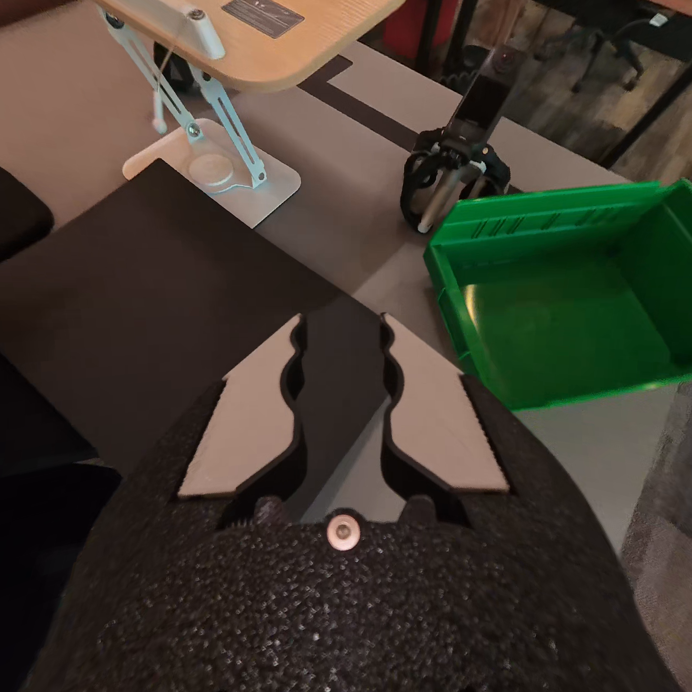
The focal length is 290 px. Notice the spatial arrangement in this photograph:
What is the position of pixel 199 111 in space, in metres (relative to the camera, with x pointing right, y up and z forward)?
(-0.244, 0.390, 0.482)

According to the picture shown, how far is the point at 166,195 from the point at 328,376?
333mm

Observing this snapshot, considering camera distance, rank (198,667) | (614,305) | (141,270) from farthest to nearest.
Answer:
(614,305)
(141,270)
(198,667)

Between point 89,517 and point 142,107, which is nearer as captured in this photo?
point 89,517

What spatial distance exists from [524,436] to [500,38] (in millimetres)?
3030

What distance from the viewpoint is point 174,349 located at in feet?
1.024

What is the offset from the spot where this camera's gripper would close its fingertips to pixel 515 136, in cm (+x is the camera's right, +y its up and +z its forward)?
(29.3, 34.9, 34.9)

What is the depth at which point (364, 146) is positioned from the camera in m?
0.473

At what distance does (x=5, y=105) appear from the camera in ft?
1.512

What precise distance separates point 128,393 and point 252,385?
274 mm

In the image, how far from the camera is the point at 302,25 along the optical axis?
26.0 cm

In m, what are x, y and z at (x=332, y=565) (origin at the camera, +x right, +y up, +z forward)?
(-0.002, -0.036, 0.048)

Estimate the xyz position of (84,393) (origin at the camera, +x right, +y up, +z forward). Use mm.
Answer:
(-256, -46, 284)

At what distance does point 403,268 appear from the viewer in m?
0.390

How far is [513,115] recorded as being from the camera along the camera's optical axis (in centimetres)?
179.0

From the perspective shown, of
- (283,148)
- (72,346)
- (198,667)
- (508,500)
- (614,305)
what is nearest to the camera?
(198,667)

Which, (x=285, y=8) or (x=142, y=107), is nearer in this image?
(x=285, y=8)

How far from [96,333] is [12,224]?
21.0 centimetres

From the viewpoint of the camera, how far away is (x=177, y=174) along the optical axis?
40.1 cm

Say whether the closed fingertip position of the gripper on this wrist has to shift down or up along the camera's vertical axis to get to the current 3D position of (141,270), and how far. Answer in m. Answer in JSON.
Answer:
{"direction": "up", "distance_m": 0.076}

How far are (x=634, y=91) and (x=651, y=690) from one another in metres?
3.202

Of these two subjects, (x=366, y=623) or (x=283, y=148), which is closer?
(x=366, y=623)

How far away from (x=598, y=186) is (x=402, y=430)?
405mm

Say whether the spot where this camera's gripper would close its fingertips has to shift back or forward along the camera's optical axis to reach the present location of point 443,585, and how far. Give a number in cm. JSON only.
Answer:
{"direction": "back", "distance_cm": 10.8}

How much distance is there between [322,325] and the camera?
34.2 centimetres

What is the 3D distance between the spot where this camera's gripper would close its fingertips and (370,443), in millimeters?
192

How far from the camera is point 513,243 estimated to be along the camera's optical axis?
14.37 inches
